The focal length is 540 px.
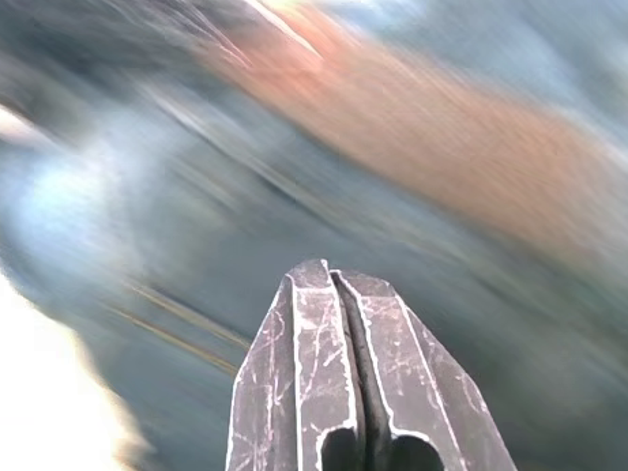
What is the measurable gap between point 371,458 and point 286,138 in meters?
0.096

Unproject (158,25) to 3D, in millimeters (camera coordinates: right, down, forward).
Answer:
(-44, -59, 148)

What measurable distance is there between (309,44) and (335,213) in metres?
0.048

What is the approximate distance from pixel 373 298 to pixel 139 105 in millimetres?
106

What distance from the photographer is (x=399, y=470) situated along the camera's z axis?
61mm

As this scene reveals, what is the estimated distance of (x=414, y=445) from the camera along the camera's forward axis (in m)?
0.059

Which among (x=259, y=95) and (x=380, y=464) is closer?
(x=380, y=464)

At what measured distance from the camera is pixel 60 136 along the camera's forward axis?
0.159m

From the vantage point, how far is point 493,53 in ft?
0.480

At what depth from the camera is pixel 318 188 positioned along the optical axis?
0.450ft

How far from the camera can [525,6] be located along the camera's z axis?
5.93 inches

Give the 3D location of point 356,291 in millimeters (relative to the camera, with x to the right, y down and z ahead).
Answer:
(6, 8, 80)

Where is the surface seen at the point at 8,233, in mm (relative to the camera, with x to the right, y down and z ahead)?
(-92, -1, 158)

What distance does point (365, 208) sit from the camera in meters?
0.134

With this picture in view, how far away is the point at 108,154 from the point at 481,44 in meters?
0.110

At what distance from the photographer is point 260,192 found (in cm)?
14.0

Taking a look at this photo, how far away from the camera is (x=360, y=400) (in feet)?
0.203

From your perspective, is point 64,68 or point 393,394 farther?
point 64,68

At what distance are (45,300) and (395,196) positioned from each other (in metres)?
0.102

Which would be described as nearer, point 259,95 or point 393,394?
point 393,394
